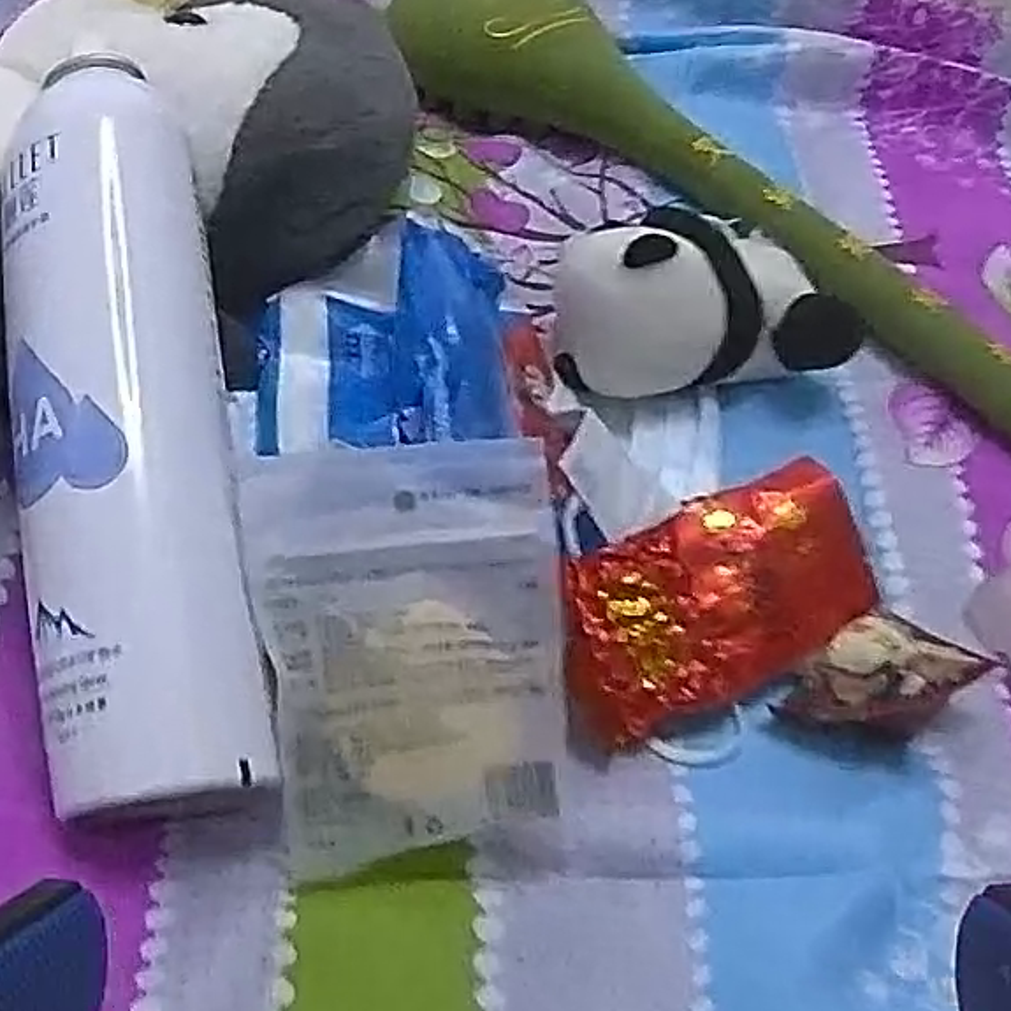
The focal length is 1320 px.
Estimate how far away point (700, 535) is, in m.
0.38
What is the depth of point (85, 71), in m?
0.35
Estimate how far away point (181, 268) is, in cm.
34.2
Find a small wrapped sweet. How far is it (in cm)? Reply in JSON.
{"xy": [880, 674], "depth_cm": 36.5}
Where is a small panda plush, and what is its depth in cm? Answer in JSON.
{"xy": [695, 303], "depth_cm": 43.0}
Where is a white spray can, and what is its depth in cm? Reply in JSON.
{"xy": [123, 456], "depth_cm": 31.4}
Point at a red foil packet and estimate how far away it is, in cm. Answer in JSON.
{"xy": [714, 603], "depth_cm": 37.0}
